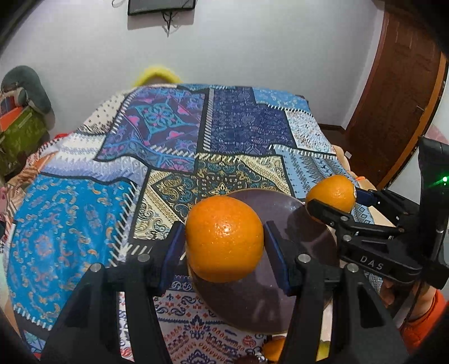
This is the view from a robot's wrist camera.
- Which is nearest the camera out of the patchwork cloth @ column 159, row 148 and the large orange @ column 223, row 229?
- the large orange
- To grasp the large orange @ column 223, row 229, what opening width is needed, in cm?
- 4.8 cm
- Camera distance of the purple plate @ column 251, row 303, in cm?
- 14.5 cm
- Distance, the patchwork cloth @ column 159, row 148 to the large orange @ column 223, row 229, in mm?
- 237 mm
